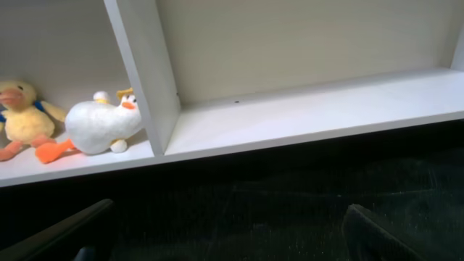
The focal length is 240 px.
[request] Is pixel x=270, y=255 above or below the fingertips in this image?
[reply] below
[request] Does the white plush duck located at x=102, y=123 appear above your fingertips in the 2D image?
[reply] yes
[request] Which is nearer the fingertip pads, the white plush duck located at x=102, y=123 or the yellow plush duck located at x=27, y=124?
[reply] the white plush duck
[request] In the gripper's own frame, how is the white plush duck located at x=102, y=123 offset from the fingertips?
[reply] 18.6 cm to the left, 7.3 cm down, 22.4 cm forward
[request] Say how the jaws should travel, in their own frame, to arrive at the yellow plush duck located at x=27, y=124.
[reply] 34.3 cm to the left, 10.0 cm down, 27.2 cm forward
